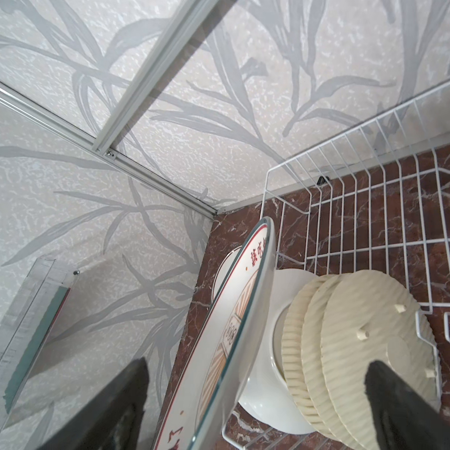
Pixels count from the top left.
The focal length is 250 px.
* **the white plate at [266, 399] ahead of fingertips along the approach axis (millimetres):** 127
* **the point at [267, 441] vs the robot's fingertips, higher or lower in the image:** lower
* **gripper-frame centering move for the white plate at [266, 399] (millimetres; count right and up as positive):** (+13, -226)
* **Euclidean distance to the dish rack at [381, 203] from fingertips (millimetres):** 435
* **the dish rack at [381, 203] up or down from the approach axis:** down
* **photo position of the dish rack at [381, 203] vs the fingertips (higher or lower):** higher
